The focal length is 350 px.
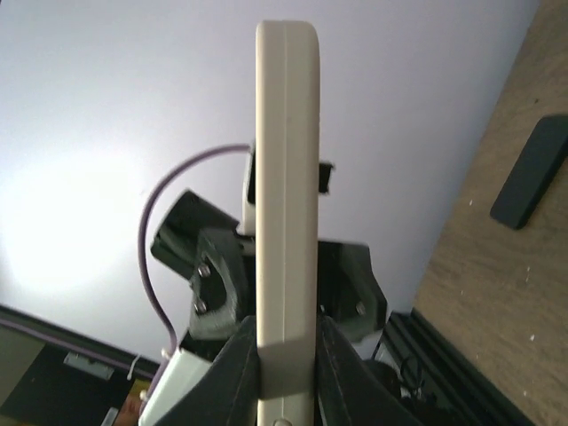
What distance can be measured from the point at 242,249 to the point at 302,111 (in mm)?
176

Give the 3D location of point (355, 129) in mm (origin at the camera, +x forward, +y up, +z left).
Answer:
(676, 164, -143)

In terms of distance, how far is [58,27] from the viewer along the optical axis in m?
0.643

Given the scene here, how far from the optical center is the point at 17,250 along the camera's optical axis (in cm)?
70.2

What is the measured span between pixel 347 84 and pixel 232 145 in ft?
1.062

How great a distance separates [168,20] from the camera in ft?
2.101

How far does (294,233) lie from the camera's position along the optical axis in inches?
2.61

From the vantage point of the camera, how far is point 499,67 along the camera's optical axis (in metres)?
0.661

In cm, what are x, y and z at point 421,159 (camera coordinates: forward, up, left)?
(67.9, 10.6, -27.3)

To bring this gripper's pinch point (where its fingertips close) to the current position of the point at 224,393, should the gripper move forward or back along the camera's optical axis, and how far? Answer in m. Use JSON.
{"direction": "back", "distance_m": 0.032}

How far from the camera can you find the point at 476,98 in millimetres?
667

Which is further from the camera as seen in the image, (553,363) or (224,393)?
(553,363)

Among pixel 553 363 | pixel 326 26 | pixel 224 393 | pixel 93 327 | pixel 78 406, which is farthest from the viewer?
pixel 78 406

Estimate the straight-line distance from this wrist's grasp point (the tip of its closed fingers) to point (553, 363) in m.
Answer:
0.358

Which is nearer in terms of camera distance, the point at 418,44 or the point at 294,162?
the point at 294,162

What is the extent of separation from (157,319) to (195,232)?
1.659 ft

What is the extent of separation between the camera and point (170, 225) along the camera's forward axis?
0.949ft

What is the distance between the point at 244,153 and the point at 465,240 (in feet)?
1.351

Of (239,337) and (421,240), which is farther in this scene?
(421,240)

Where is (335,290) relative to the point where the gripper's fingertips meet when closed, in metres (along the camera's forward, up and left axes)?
(0.131, -0.016, -0.033)

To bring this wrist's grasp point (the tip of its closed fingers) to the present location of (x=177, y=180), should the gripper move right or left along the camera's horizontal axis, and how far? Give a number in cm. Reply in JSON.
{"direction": "left", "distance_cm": 20.6}

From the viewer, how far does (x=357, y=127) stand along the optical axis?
67.6cm

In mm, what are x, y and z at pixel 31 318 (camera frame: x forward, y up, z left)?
(721, -222, 528)

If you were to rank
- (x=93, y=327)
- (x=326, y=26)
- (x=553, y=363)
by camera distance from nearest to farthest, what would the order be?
(x=553, y=363), (x=326, y=26), (x=93, y=327)

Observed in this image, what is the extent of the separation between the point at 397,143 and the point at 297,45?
661mm

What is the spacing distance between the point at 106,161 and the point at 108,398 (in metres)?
0.563

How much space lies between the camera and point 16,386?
756mm
